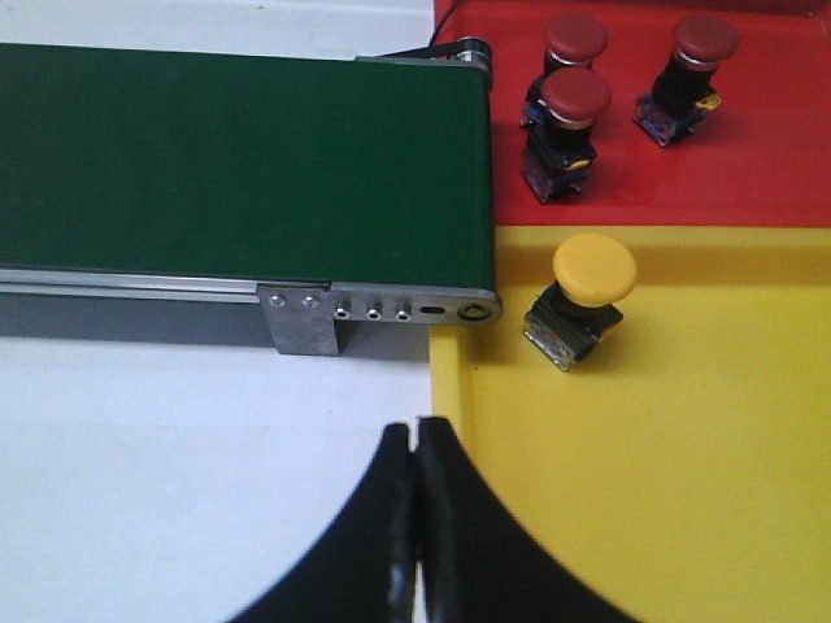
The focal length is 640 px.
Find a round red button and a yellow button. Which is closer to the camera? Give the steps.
Round red button: pixel (575, 35), depth: about 37.0 cm
Yellow button: pixel (595, 269), depth: about 28.9 cm
Comparison: 28.9 < 37.0
Answer: yellow button
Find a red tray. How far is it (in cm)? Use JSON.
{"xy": [755, 162], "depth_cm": 42.4}
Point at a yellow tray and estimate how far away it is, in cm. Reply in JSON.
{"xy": [665, 466], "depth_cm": 31.9}
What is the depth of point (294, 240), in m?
0.302
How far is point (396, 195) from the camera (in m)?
0.317
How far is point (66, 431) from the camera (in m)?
0.325
